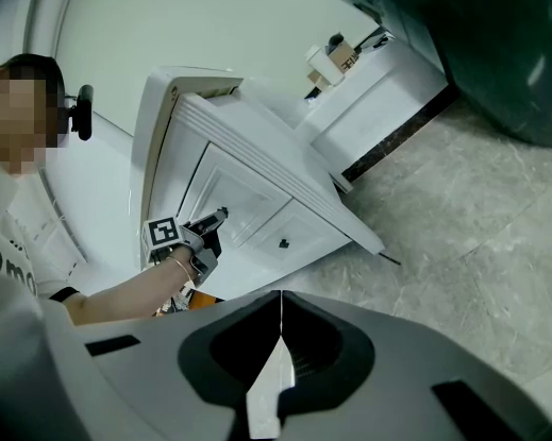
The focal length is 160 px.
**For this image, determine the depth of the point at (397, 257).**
Roughly 47.5cm

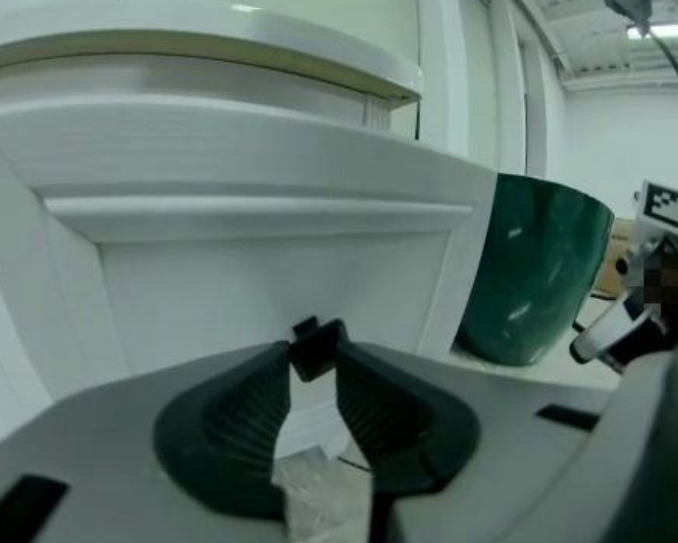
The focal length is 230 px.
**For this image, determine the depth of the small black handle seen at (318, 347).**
Roughly 11.7cm

